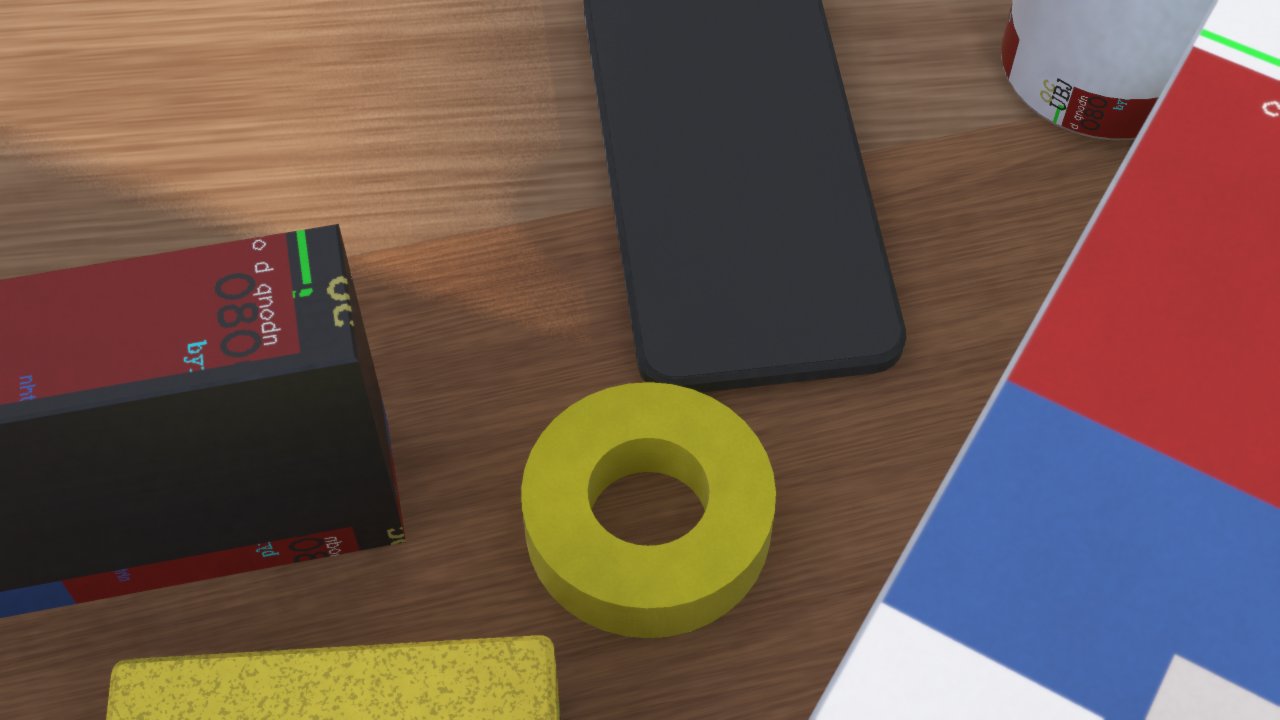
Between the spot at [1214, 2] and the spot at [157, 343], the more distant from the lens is the spot at [157, 343].
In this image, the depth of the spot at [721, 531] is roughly forty-four centimetres.
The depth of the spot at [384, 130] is fifty-three centimetres.
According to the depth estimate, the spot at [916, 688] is twenty centimetres from the camera.
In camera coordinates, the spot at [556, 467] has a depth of forty-five centimetres.
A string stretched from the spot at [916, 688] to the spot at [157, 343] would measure twenty-three centimetres.
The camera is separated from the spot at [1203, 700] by twenty centimetres.
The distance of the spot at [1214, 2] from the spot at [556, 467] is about twenty-three centimetres.
